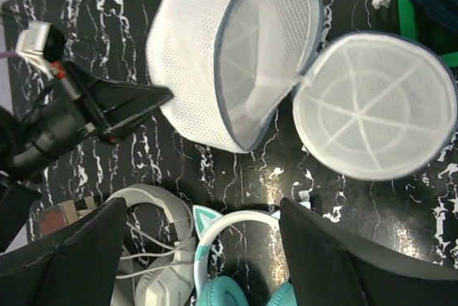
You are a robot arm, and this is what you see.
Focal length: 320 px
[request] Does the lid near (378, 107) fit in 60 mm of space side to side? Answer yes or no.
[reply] No
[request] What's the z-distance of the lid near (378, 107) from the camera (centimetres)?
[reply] Roughly 30.9 cm.
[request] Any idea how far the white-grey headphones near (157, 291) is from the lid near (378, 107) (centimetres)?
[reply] The distance is about 35.9 cm.
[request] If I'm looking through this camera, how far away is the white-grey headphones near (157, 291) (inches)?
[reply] About 17.7 in.
